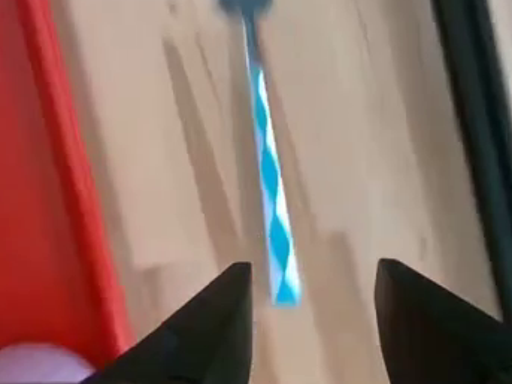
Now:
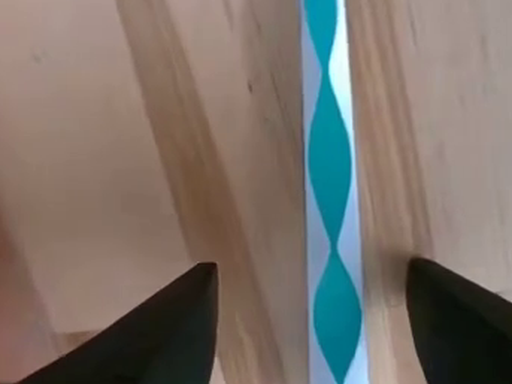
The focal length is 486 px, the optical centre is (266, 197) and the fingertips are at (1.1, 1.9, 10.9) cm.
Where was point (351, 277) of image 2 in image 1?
[284, 226]
